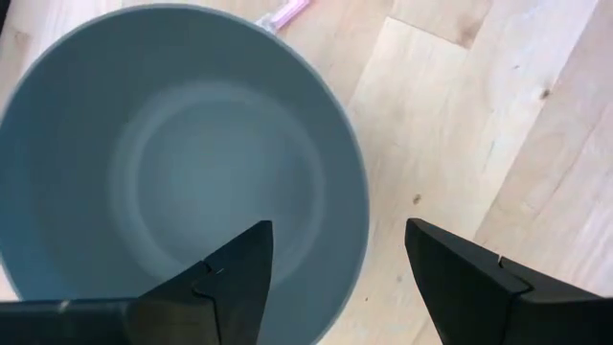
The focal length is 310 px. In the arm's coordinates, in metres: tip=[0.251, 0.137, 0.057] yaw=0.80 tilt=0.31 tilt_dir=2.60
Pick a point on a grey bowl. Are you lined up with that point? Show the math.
Grey bowl: at (177, 139)
Where the gripper would land: (336, 208)
Error right in the image ≈ -0.090 m
Error up in the image ≈ 0.037 m
Image right, in the arm's axes = (cos(yaw), sin(yaw)) = (cos(0.80), sin(0.80)) = (0.697, 0.717)
Image up, in the arm's axes = (-sin(yaw), cos(yaw)) = (-0.717, 0.697)
Move = error right × image right + error up × image up = -0.090 × (0.697, 0.717) + 0.037 × (-0.717, 0.697) = (-0.089, -0.039) m
New position = tip + move = (0.251, 0.137) + (-0.089, -0.039) = (0.162, 0.098) m
Distance to move = √((-0.089)² + (-0.039)²) = 0.097 m
Lined up (within 0.02 m)? 0.097 ≥ 0.02, so no
